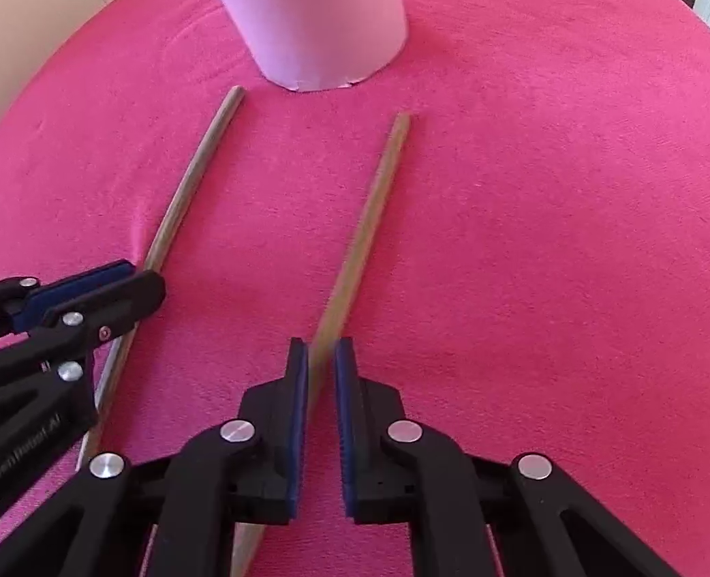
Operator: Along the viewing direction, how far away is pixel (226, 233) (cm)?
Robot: About 16.2 cm.
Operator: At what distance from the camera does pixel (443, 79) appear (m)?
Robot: About 0.164 m.
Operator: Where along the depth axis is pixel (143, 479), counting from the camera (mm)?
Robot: About 69 mm.
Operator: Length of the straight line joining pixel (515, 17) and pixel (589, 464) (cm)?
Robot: About 19.8 cm.
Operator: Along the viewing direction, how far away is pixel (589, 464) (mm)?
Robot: About 108 mm.
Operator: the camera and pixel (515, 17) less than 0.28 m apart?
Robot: Yep.
